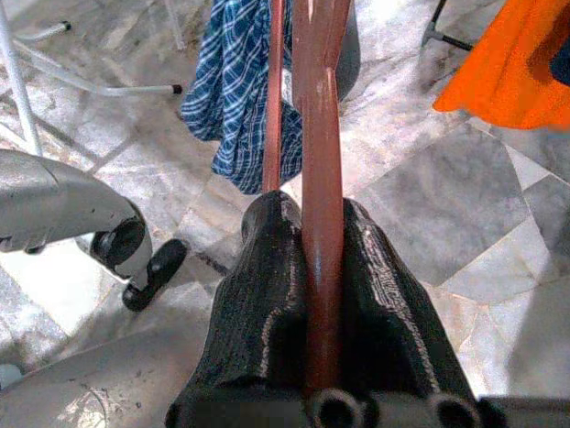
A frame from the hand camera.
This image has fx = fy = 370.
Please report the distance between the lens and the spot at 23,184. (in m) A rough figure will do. The spot at 23,184 lies at roughly 0.34 m from the camera.
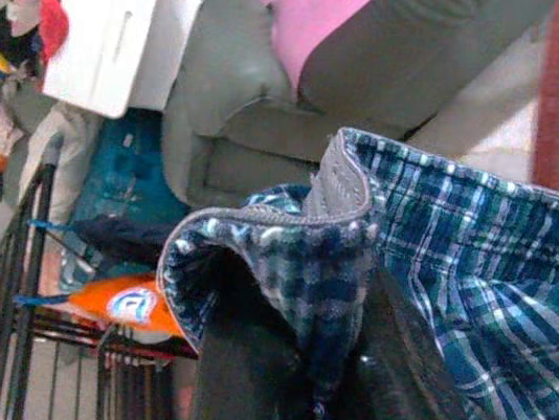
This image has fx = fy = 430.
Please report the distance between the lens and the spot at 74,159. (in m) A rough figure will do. The spot at 74,159 lies at roughly 1.11 m from the camera.
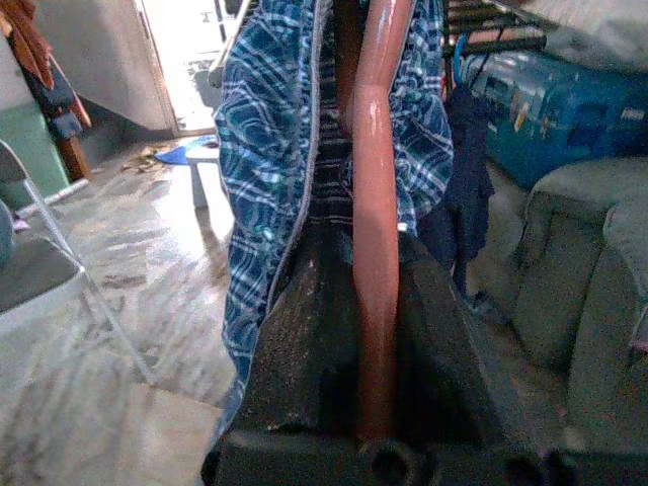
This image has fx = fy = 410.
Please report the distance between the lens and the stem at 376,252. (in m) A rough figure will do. The stem at 376,252 lies at roughly 0.07 m from the camera.
